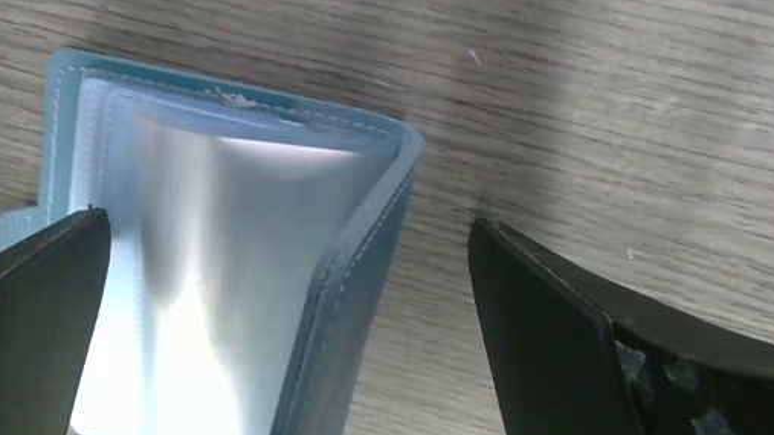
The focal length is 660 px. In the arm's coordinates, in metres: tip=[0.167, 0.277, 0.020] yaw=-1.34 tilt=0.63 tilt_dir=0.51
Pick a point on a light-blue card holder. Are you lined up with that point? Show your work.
Light-blue card holder: pixel (249, 179)
Where the gripper would land if lowered straight down: (281, 234)
Offset right in the image ≈ -0.007 m
Offset up in the image ≈ 0.014 m
Image right, in the arm's axes = (cos(yaw), sin(yaw)) = (cos(-1.34), sin(-1.34)) = (0.229, -0.973)
Image up, in the arm's axes = (-sin(yaw), cos(yaw)) = (0.973, 0.229)
Move = offset right · image right + offset up · image up = -0.007 · (0.229, -0.973) + 0.014 · (0.973, 0.229) = (0.012, 0.010) m
New position = tip + move = (0.167, 0.277) + (0.012, 0.010) = (0.179, 0.287) m
Distance to move = √(0.012² + 0.010²) = 0.016 m
Lined up (within 0.02 m)? 0.016 < 0.02, so yes
